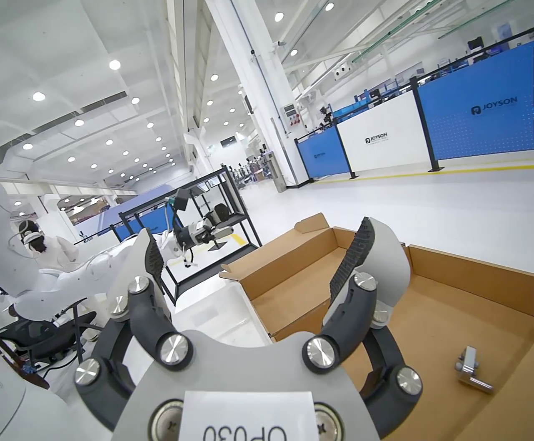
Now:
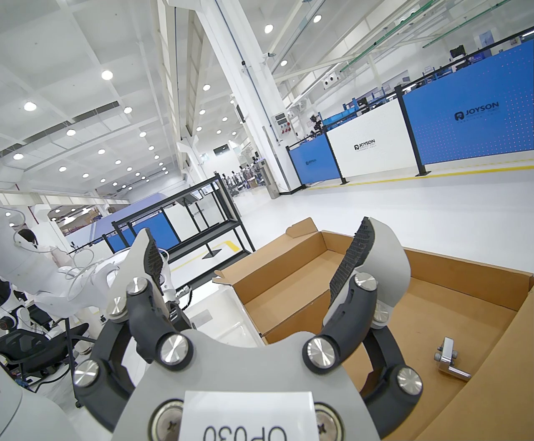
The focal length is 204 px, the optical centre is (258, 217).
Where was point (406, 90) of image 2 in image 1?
[420, 82]
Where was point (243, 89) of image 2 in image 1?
[251, 79]
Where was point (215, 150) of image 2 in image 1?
[222, 142]
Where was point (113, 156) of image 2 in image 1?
[121, 147]
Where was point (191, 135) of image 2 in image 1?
[198, 126]
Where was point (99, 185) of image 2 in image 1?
[107, 175]
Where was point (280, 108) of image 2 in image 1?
[289, 99]
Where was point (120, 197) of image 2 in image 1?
[127, 188]
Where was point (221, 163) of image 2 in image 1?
[228, 156]
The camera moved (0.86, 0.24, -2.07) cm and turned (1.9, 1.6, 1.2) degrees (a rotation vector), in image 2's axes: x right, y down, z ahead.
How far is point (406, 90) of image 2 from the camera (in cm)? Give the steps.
Same point in image 1: (420, 82)
Lens distortion: too large to triangulate
Depth by eye ≈ 256.2 cm
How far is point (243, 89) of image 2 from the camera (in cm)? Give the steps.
Same point in image 1: (251, 79)
Lens distortion: small
Without the rotation = (251, 79) rotated by (-1.9, -1.6, -1.2) degrees = (243, 89)
Parallax in x = 243 − 243 = 0 px, too small to triangulate
Depth by eye ≈ 341.4 cm
